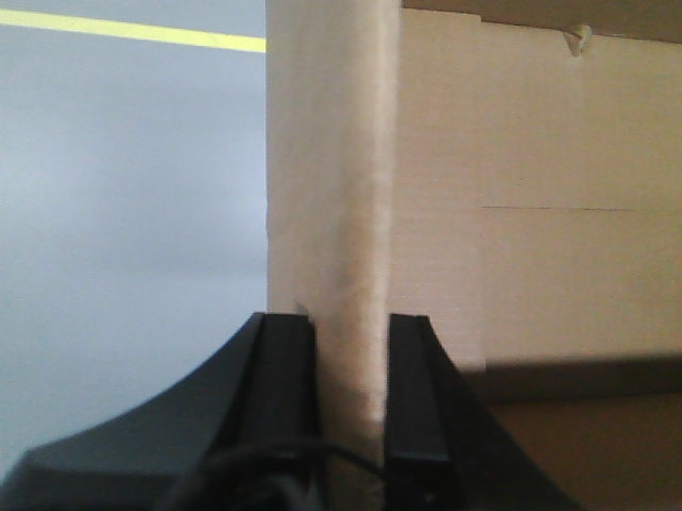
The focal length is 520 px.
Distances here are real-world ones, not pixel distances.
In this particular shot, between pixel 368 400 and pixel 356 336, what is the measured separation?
1.0 cm

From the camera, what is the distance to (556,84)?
35.3 cm

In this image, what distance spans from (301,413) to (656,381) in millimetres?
363

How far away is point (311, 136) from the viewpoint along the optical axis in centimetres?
12.0

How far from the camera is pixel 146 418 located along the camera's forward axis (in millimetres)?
70

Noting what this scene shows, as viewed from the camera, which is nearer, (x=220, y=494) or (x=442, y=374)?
(x=220, y=494)

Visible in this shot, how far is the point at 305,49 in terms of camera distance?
12.7 cm

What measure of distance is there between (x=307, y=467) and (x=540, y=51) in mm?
347

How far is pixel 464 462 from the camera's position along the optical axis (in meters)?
0.07

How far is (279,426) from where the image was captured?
3.06 inches

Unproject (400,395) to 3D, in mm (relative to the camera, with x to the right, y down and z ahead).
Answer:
(11, 26, 83)

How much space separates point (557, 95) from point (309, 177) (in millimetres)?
290

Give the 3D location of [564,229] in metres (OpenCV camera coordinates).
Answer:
(0.154, -0.001, 0.346)

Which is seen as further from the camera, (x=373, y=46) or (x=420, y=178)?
(x=420, y=178)

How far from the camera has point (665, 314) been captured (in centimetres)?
36.1

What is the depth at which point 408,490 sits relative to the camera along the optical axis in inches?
2.77

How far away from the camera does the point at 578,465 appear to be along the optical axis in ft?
0.96

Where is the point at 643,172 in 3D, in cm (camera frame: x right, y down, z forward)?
(21.8, -4.1, 36.8)

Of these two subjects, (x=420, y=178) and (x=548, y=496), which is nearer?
(x=548, y=496)

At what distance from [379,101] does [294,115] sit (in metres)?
0.06

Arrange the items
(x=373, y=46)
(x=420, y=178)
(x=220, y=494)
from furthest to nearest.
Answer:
(x=420, y=178)
(x=373, y=46)
(x=220, y=494)

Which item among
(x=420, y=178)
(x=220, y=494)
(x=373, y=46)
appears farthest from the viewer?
(x=420, y=178)

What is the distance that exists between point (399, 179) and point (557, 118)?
0.12m
